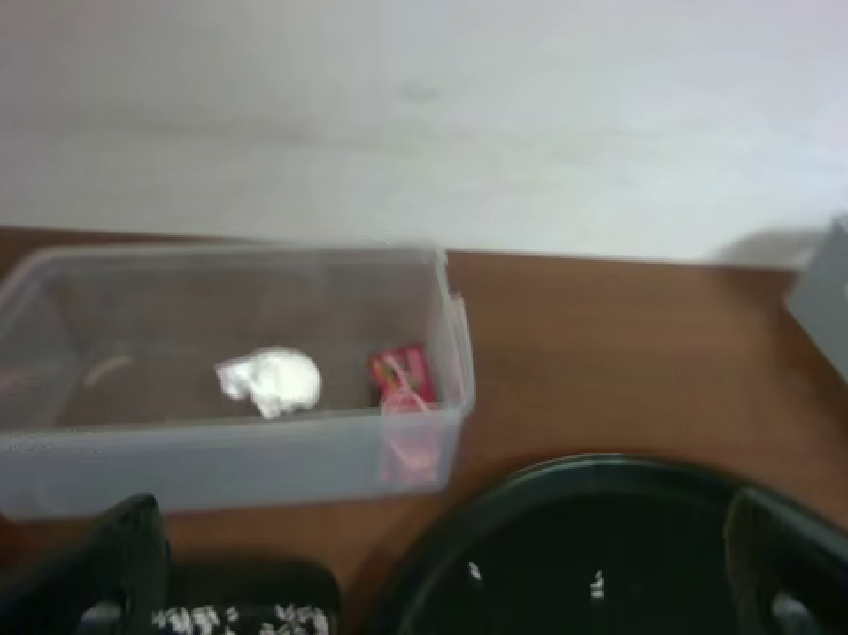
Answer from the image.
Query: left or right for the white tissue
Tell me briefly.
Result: Left, that's it.
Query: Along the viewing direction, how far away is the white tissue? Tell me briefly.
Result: Depth: 42.7 cm.
